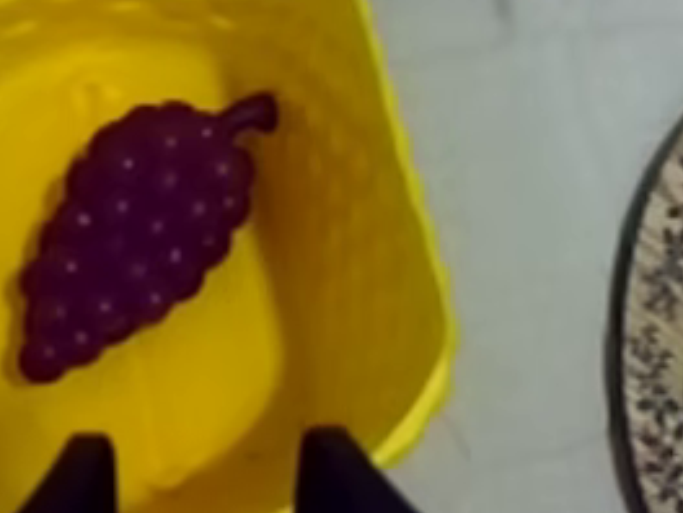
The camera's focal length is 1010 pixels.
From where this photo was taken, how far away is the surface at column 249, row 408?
389 mm.
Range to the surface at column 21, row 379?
380 mm.
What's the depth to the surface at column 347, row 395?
354 mm.
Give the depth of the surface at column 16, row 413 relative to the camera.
378 mm.
